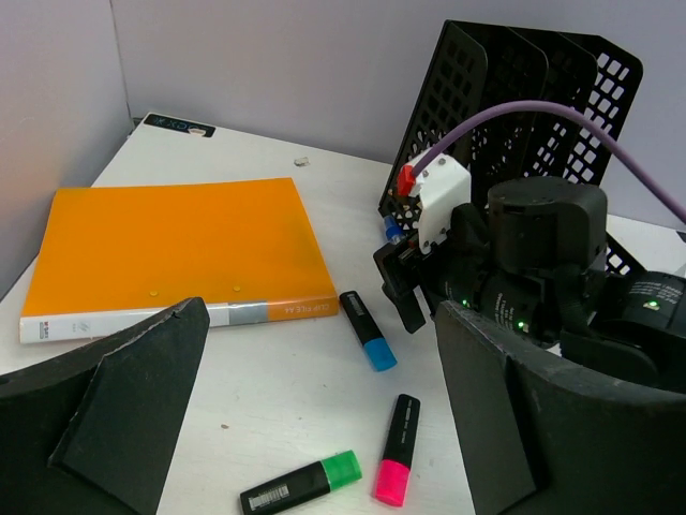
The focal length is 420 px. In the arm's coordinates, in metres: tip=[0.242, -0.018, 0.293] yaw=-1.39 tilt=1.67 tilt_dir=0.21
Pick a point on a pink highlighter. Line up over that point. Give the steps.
Pink highlighter: at (397, 461)
Going straight down, the gripper lands: below the image
Offset right in the image ≈ 0.122 m
Offset up in the image ≈ 0.050 m
Image right, in the arm's axes = (cos(yaw), sin(yaw)) = (cos(-1.39), sin(-1.39)) = (0.180, -0.984)
Image up, in the arm's axes = (-sin(yaw), cos(yaw)) = (0.984, 0.180)
Move = offset right × image right + offset up × image up = 0.122 × (0.180, -0.984) + 0.050 × (0.984, 0.180) = (0.071, -0.111) m
Goal = tip + move = (0.242, -0.018) + (0.071, -0.111) = (0.313, -0.129) m
Length of the move = √(0.071² + (-0.111)²) = 0.132 m
Lined up before moving (within 0.02 m)? 0.132 ≥ 0.02, so no
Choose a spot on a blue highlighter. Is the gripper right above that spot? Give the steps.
Blue highlighter: at (368, 332)
Going straight down, the gripper lands: below the image
Offset right in the image ≈ 0.099 m
Offset up in the image ≈ 0.187 m
Image right, in the arm's axes = (cos(yaw), sin(yaw)) = (cos(-1.39), sin(-1.39)) = (0.180, -0.984)
Image up, in the arm's axes = (-sin(yaw), cos(yaw)) = (0.984, 0.180)
Move = offset right × image right + offset up × image up = 0.099 × (0.180, -0.984) + 0.187 × (0.984, 0.180) = (0.202, -0.064) m
Goal = tip + move = (0.242, -0.018) + (0.202, -0.064) = (0.444, -0.082) m
Length of the move = √(0.202² + (-0.064)²) = 0.212 m
Lined up (within 0.02 m)? 0.212 ≥ 0.02, so no
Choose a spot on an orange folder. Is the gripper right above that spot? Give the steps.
Orange folder: at (136, 249)
Going straight down, the gripper lands: below the image
Offset right in the image ≈ -0.173 m
Offset up in the image ≈ 0.258 m
Image right, in the arm's axes = (cos(yaw), sin(yaw)) = (cos(-1.39), sin(-1.39)) = (0.180, -0.984)
Image up, in the arm's axes = (-sin(yaw), cos(yaw)) = (0.984, 0.180)
Move = offset right × image right + offset up × image up = -0.173 × (0.180, -0.984) + 0.258 × (0.984, 0.180) = (0.223, 0.217) m
Goal = tip + move = (0.242, -0.018) + (0.223, 0.217) = (0.465, 0.199) m
Length of the move = √(0.223² + 0.217²) = 0.311 m
Lined up (within 0.02 m)? 0.311 ≥ 0.02, so no
